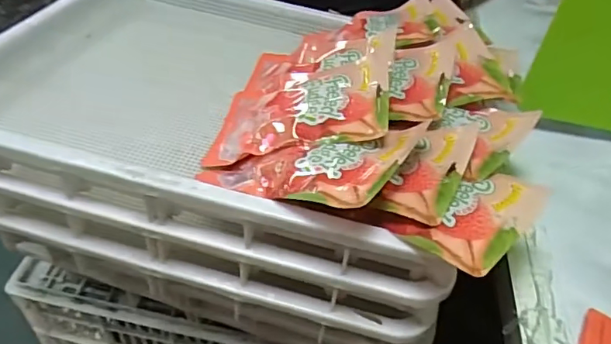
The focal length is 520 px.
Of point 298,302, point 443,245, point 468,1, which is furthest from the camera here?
point 468,1

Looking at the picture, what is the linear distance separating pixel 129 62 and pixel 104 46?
0.200 ft

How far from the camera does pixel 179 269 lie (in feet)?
1.90

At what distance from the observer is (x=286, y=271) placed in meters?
0.53

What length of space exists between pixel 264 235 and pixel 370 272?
0.11 metres

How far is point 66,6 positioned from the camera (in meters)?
0.75

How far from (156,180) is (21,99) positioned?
0.34 metres

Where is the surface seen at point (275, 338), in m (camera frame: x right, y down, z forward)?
(-0.039, 0.215, 0.670)

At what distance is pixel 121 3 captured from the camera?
33.73 inches

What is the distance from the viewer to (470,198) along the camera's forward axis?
491 millimetres

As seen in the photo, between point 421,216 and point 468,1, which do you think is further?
point 468,1

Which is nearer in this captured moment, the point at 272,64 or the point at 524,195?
the point at 524,195

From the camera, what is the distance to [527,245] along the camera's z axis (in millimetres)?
591

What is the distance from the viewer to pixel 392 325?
21.54 inches

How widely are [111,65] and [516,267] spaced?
0.69m

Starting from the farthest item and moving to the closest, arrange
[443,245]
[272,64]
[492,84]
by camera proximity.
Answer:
[272,64] → [492,84] → [443,245]

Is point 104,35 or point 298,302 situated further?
point 104,35

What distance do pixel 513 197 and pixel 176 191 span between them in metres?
0.32

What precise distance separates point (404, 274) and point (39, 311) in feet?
2.07

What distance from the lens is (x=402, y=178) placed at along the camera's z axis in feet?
1.66

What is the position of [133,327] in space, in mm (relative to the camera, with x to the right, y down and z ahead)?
(-270, 244, 816)

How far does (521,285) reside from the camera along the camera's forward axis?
1.821 feet

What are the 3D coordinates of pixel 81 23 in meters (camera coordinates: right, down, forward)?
(-0.341, -0.226, 0.790)
